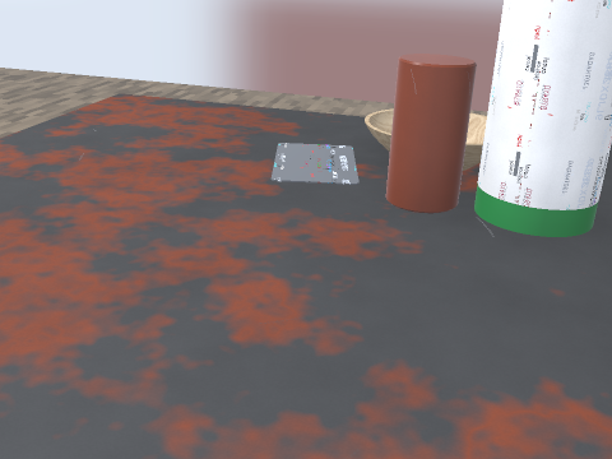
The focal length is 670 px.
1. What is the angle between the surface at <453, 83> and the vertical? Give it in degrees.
0
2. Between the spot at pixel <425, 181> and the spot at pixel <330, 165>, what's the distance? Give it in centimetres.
10
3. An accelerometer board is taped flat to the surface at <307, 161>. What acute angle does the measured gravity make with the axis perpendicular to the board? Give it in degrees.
0
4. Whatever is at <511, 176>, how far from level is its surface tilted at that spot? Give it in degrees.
90
